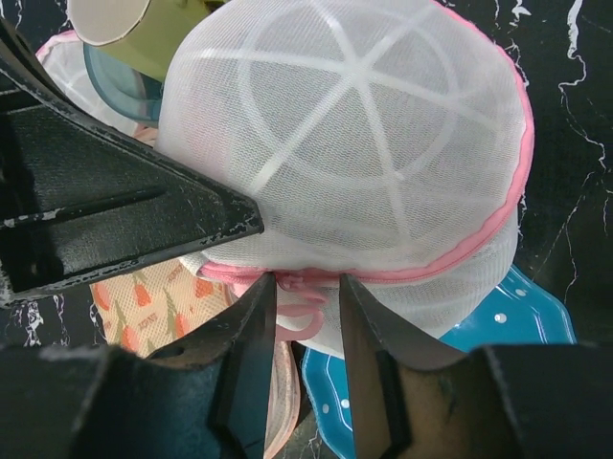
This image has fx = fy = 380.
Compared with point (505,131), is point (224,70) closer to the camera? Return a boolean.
True
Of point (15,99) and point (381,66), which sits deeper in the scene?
Point (381,66)
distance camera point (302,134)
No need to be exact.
Approximately 14 cm
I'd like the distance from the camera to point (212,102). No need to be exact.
Approximately 14 cm
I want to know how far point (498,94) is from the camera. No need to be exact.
Approximately 16 cm
